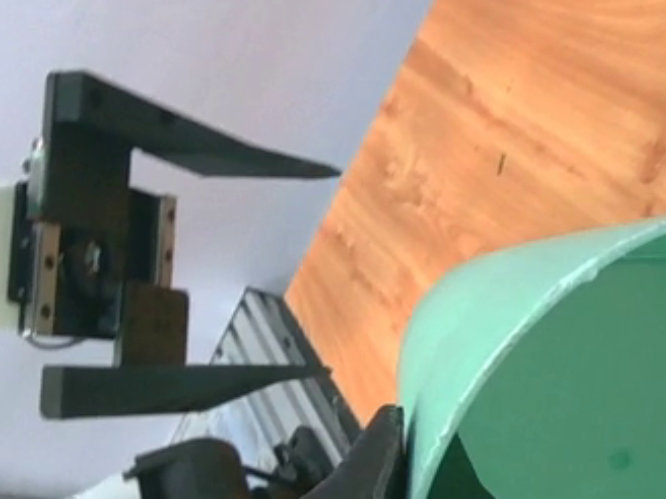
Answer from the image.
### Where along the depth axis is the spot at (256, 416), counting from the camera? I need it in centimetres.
81.7 cm

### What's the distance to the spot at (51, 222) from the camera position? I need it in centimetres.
37.1 cm

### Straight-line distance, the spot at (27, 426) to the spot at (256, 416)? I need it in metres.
0.244 m

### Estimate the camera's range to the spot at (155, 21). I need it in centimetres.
75.7 cm

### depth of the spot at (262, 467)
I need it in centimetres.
77.7 cm

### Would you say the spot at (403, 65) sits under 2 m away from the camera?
Yes

